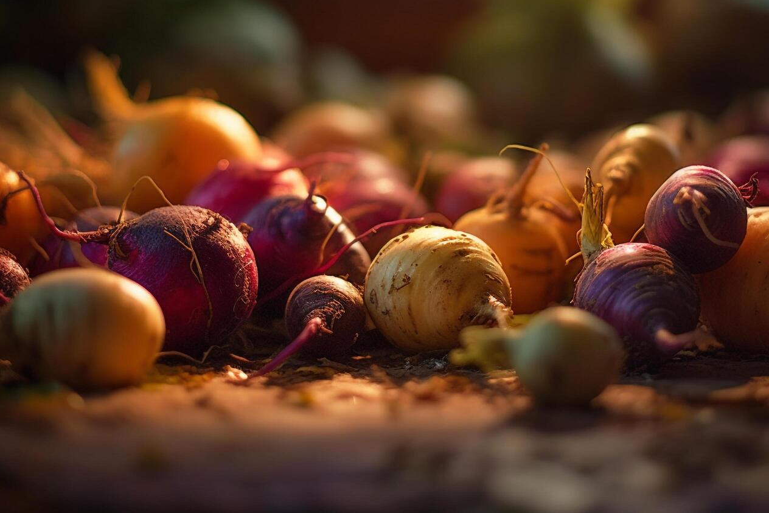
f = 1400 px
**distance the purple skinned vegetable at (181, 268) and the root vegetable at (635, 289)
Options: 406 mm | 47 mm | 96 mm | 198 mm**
198 mm

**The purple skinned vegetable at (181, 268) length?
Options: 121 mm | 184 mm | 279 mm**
121 mm

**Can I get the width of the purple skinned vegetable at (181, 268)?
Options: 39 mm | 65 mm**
65 mm

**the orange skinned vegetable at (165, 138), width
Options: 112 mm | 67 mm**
67 mm

